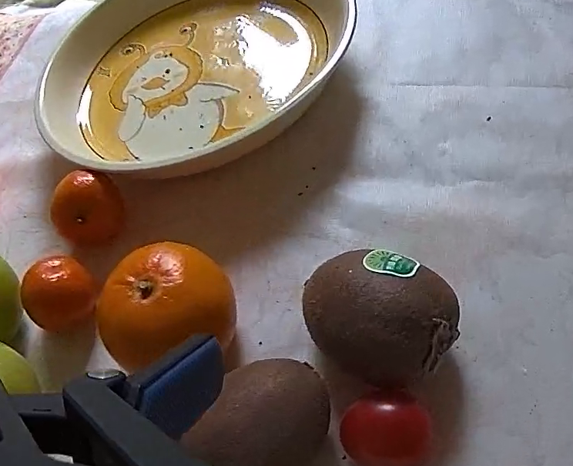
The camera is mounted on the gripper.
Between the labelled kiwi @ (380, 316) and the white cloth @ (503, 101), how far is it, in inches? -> 6.2 inches
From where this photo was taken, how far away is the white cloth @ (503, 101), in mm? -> 287 millimetres
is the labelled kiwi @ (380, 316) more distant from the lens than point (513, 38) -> no
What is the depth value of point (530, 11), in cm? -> 32.2 centimetres
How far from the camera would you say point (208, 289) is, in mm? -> 225 millimetres
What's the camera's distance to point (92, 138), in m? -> 0.328 metres
